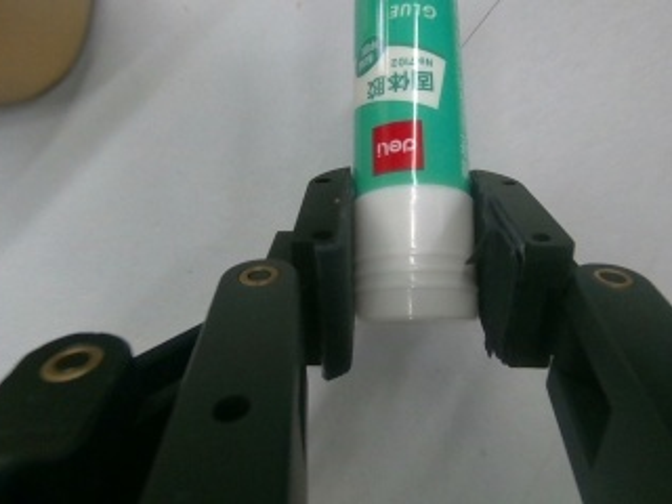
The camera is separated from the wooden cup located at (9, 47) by 5.1 inches.
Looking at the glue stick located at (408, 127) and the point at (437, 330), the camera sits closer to the glue stick located at (408, 127).
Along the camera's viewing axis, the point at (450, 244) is 3.1 inches out.
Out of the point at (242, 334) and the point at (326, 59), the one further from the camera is the point at (326, 59).
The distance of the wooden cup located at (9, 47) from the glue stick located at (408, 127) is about 4.6 inches.
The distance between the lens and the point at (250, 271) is 2.9 inches.
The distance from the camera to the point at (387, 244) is 3.1 inches.
